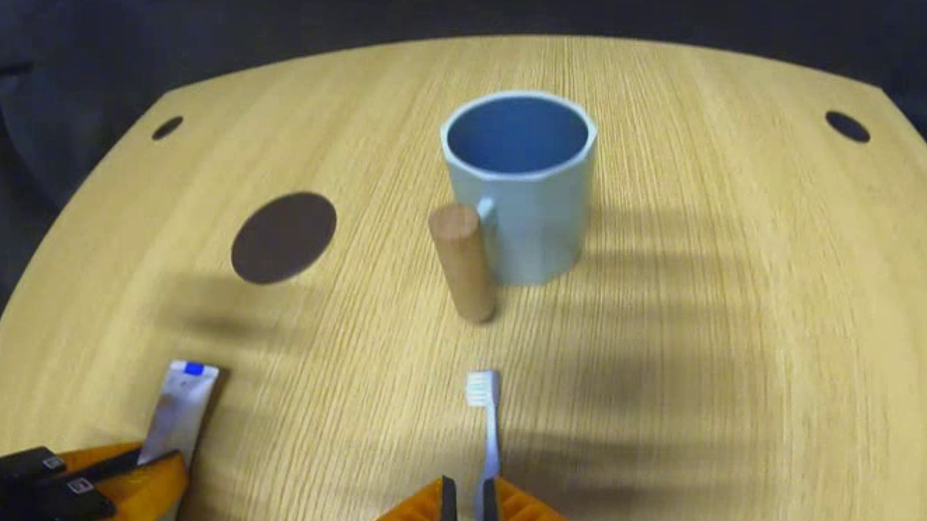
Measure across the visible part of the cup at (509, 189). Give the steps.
True span: about 6.8 cm
Opposite edges: (452, 189), (590, 189)
Span in the image = 590 - 452 = 138 px
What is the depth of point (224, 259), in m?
0.325
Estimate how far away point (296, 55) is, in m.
0.512
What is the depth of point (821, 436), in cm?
18.5
